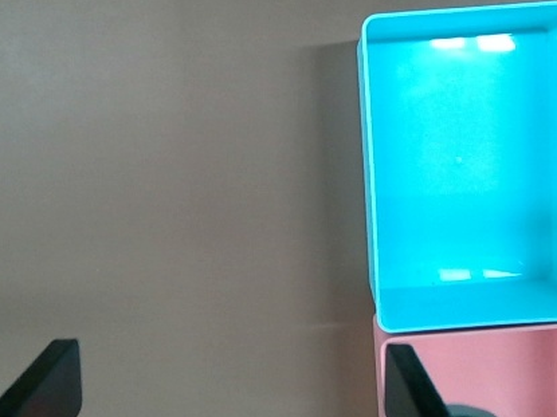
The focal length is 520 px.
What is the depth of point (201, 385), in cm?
63.3
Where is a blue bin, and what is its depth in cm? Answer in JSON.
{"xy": [487, 99], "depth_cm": 59.9}
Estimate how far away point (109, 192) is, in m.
0.614
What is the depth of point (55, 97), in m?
0.605
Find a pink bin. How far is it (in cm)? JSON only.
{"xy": [544, 378], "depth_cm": 62.0}
